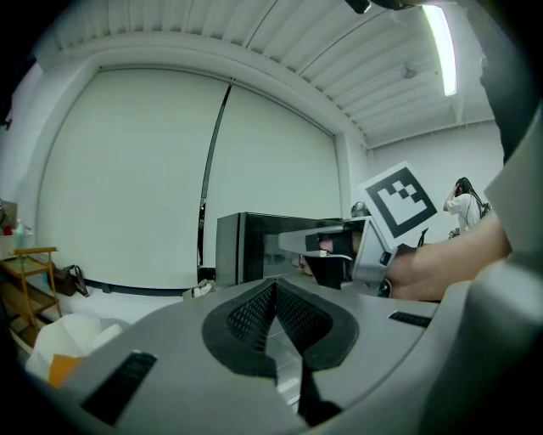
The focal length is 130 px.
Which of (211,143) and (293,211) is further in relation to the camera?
(293,211)

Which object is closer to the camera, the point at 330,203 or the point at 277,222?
the point at 277,222

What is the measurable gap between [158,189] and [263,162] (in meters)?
0.907

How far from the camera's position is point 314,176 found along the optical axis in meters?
1.497

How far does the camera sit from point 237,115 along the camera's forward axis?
1022mm

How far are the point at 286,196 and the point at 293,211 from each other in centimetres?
18.0

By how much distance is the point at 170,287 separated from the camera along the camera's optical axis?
742 mm

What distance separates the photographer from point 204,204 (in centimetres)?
90.8

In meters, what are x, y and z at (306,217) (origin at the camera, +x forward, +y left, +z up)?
(1.410, -0.381, 0.002)

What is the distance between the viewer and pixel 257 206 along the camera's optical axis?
1134 millimetres

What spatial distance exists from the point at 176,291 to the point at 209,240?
49.1 centimetres

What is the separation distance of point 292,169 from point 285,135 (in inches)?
16.32

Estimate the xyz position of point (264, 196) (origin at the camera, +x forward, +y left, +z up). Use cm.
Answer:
(116.7, 7.8, 19.0)

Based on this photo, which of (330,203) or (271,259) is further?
(330,203)

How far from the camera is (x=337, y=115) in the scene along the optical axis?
1515 millimetres

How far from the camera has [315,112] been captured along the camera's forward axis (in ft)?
4.670

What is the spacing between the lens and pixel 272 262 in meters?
0.263

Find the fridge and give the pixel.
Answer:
[245,245]
